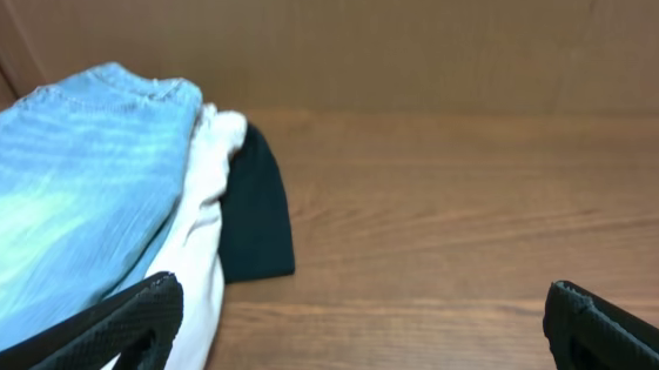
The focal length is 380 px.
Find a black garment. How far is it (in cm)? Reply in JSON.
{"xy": [257, 212], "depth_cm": 38.5}
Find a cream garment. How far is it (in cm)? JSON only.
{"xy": [200, 240], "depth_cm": 31.6}
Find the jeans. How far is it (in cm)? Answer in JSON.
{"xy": [72, 193], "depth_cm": 33.6}
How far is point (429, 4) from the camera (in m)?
0.532
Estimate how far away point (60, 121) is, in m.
0.394
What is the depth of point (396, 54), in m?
0.573
